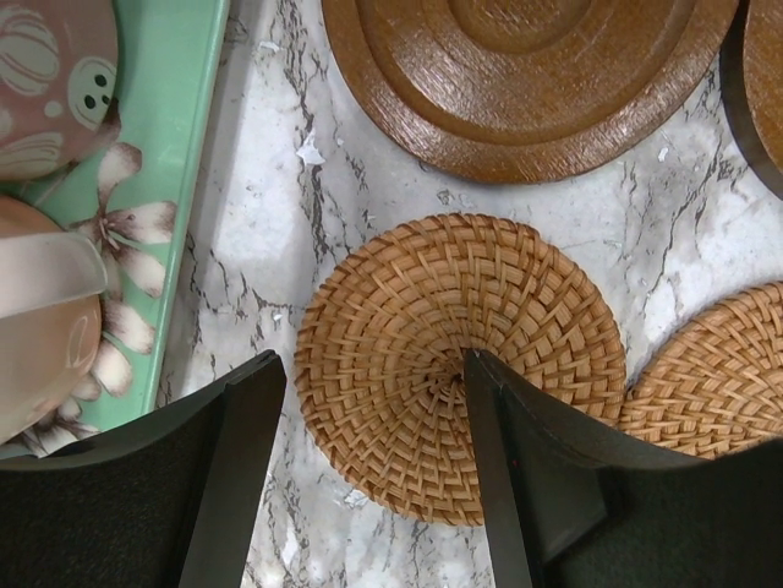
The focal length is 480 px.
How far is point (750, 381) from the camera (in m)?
0.145
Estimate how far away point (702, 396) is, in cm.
14.8
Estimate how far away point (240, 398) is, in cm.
10.7
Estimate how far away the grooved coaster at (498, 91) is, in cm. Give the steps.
Real size: about 9.2 cm
Edge pixels: (351, 91), (691, 91)
Size in pixels = 691 - 351 = 340 px
Depth = focal length * real size / size in pixels = 480 * 9.2 / 340 = 13.0 cm
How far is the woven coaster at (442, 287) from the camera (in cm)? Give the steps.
Real size: about 10.5 cm
Edge pixels: (327, 455), (578, 268)
Size in pixels = sqrt((578 - 327)^2 + (455 - 268)^2) = 313 px
Depth = focal length * real size / size in pixels = 480 * 10.5 / 313 = 16.1 cm
